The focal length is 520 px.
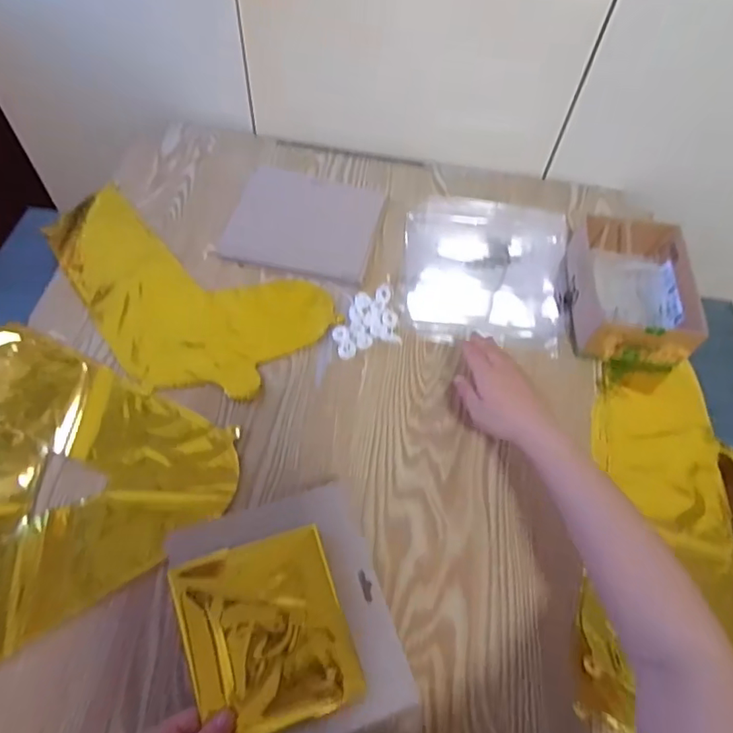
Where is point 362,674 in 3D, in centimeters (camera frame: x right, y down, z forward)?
(-0.3, 25.5, 42.6)

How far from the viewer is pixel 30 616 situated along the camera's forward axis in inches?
17.87

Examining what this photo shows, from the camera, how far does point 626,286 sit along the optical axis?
69.2 centimetres

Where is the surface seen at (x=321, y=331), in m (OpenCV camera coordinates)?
(-0.054, -0.042, 0.636)

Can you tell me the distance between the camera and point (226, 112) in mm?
1429

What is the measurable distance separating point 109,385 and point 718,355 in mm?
799

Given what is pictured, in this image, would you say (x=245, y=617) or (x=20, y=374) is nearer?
(x=245, y=617)

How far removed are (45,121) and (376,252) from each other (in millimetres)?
808

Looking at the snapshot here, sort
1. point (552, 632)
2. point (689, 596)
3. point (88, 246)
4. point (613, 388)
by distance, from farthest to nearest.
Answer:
point (88, 246) → point (613, 388) → point (552, 632) → point (689, 596)

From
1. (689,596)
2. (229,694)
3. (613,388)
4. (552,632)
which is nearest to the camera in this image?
(689,596)

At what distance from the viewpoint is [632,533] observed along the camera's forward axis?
1.295ft

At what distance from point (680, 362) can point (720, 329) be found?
151mm

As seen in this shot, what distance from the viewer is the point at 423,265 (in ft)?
2.323

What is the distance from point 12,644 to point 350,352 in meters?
0.423

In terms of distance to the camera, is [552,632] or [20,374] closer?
[552,632]

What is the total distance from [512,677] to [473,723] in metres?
0.052

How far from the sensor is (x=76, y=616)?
463mm

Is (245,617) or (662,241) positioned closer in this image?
(245,617)

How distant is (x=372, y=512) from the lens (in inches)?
20.91

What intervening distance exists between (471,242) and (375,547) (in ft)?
1.412

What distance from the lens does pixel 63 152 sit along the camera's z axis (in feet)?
3.642

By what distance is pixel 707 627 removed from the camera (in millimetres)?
345

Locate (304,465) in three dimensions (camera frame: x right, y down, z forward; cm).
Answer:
(-6.6, 10.6, 55.5)
